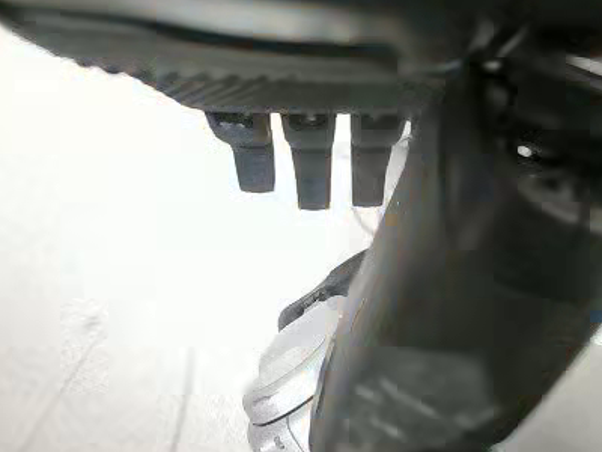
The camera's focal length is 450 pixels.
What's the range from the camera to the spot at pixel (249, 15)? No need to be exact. 48 mm
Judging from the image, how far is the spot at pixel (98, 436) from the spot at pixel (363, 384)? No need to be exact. 652 mm
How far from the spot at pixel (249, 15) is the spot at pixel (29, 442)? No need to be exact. 704 mm
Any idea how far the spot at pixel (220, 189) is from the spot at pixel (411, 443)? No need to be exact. 562 mm
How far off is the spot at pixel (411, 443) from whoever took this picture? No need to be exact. 67 mm
